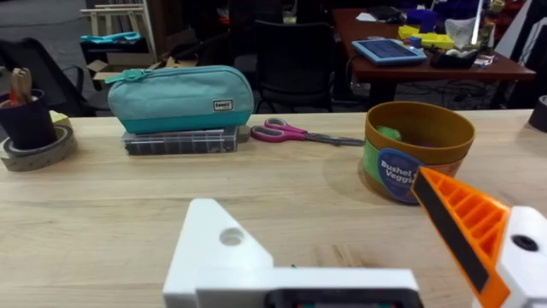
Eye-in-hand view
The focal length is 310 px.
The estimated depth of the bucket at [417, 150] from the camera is 36.9 cm.
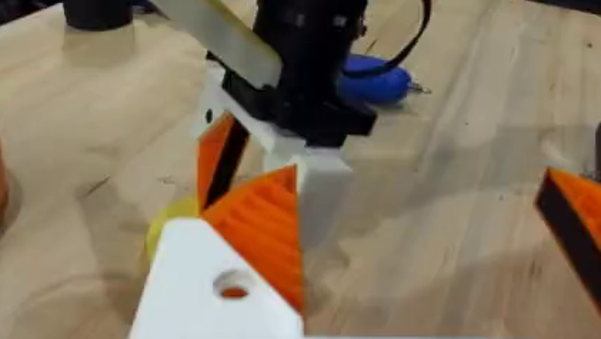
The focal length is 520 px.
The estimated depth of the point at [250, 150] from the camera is 48.0 cm.
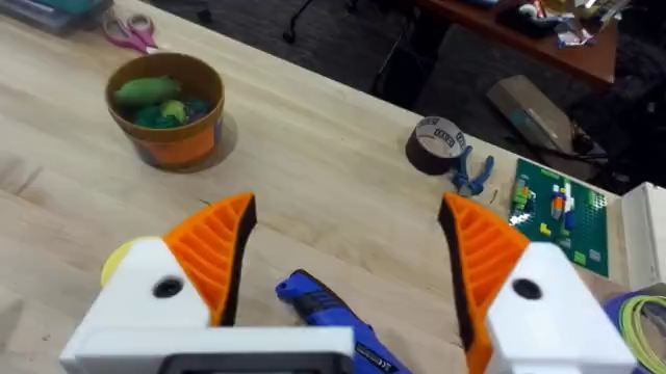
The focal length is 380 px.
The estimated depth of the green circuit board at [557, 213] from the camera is 60.4 cm.
